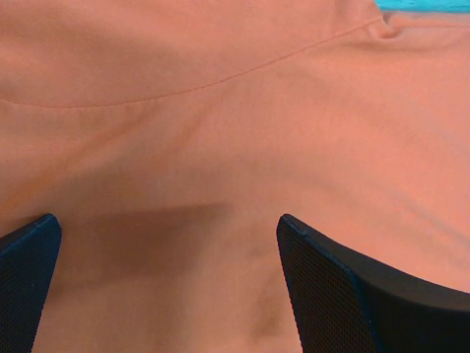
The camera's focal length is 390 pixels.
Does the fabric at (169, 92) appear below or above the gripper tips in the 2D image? Above.
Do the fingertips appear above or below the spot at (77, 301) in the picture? Above.
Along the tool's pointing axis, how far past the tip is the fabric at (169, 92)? 0.05 meters.
